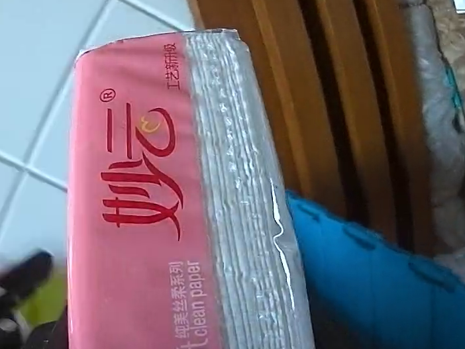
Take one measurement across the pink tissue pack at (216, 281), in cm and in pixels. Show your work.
Physical size ≈ 5.3 cm
Endpoints: (68, 299), (303, 272)
Size in pixels = sqrt((303 - 68)^2 + (299 - 272)^2) = 237 px
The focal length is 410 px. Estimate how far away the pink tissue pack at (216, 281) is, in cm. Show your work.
Distance from the camera = focal length * physical size / size in pixels = 410 * 5.3 / 237 = 9.2 cm
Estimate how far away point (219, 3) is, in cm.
75.4
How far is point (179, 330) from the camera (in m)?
0.081
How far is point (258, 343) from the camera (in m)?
0.079
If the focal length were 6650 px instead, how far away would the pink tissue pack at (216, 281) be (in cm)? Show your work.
Distance from the camera = focal length * physical size / size in pixels = 6650 * 5.3 / 237 = 148.7 cm
